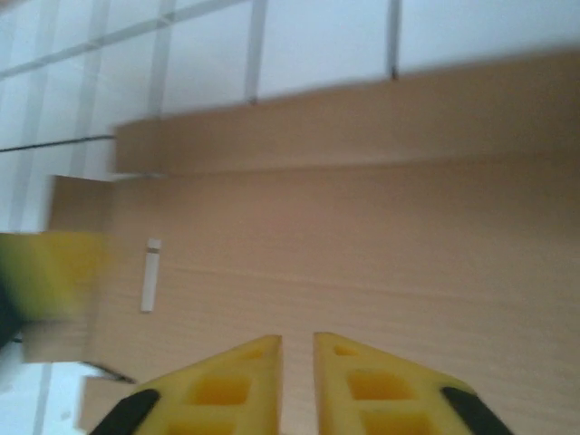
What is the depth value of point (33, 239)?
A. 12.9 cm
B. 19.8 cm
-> A
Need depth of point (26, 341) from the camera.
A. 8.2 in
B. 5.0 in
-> B
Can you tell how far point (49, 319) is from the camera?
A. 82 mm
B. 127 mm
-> B
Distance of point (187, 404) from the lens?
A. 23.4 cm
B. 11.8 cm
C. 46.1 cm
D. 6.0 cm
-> D
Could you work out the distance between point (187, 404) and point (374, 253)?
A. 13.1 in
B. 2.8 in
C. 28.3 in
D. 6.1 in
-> D
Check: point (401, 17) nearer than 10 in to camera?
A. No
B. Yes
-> B
